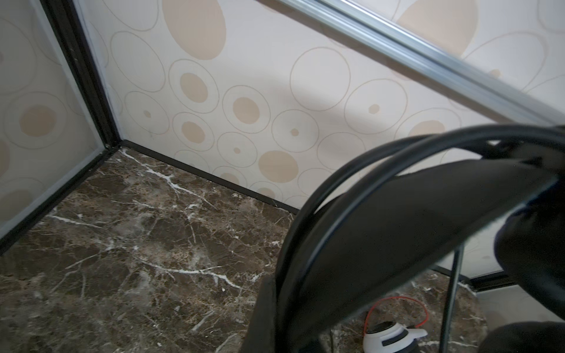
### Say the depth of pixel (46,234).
35.6 cm

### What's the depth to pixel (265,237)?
49.1 cm

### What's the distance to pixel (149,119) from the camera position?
48.0 cm

